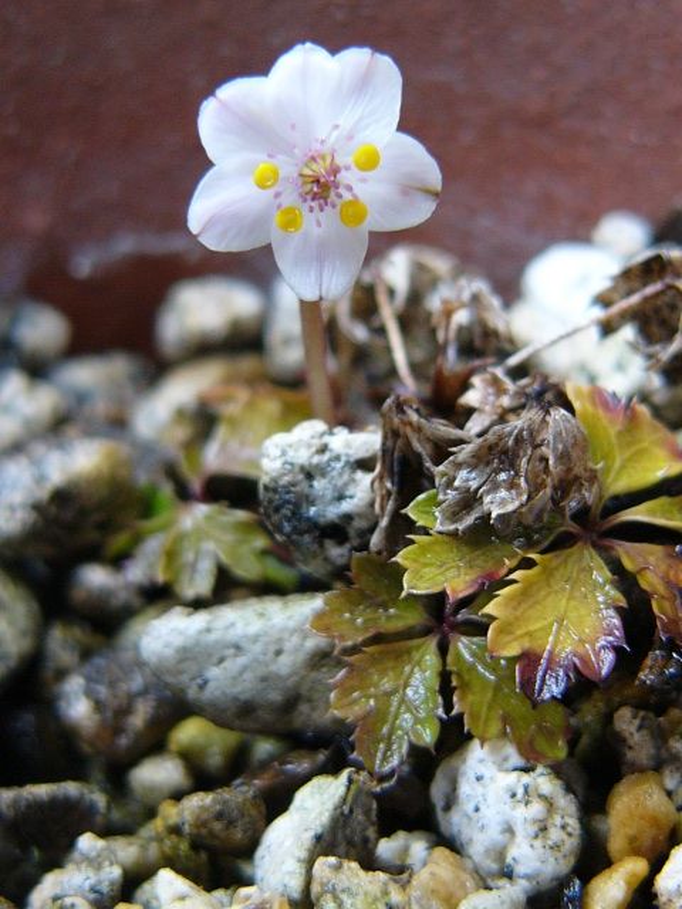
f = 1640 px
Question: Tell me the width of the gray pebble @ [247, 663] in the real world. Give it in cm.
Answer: 1.0cm

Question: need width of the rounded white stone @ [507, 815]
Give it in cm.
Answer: 1.1cm

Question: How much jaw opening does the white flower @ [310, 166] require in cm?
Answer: 1.8cm

